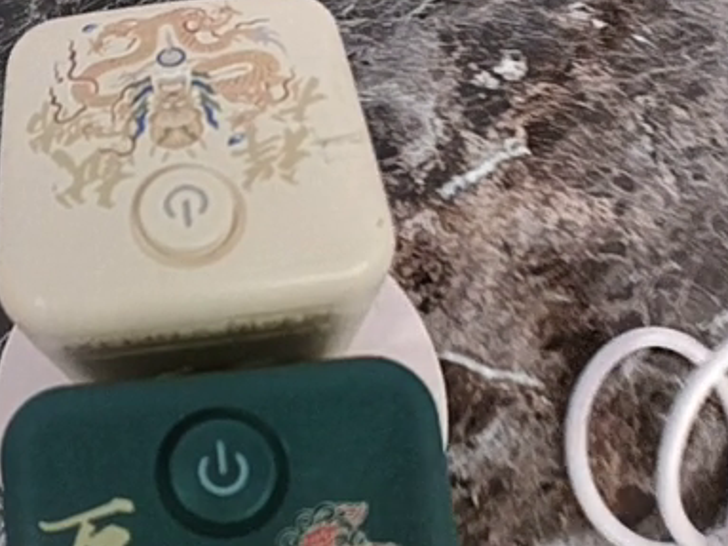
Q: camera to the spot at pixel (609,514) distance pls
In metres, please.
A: About 0.204 m
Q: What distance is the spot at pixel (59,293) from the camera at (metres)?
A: About 0.077 m
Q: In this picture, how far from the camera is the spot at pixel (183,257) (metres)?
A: About 0.081 m
